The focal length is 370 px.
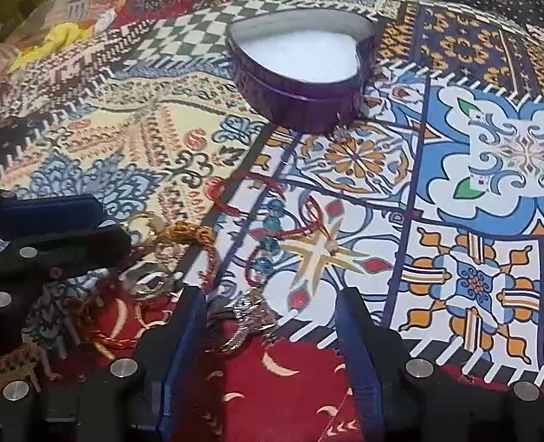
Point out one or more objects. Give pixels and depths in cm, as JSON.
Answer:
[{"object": "bedspread", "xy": [517, 170], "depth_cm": 16.9}]

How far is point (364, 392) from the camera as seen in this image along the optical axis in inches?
3.09

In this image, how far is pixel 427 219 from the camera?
15.7cm

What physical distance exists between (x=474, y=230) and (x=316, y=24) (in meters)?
0.176

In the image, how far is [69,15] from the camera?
0.850 meters

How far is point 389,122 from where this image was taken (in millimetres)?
204

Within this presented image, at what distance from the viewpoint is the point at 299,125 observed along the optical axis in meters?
0.201

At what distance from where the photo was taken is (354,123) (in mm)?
207

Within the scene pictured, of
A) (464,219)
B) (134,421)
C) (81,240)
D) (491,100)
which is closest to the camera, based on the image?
(134,421)

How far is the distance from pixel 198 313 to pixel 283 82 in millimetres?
130

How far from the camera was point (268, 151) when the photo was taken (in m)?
0.193

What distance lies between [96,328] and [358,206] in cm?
12.7

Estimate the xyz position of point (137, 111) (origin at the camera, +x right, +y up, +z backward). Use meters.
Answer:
(-0.093, 0.075, -0.236)

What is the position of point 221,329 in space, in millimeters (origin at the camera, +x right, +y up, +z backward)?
(-18, -40, -130)

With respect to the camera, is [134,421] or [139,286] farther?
[139,286]

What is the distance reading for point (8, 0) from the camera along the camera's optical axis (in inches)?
41.04

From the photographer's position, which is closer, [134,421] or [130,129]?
[134,421]

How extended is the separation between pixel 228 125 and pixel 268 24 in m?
0.087
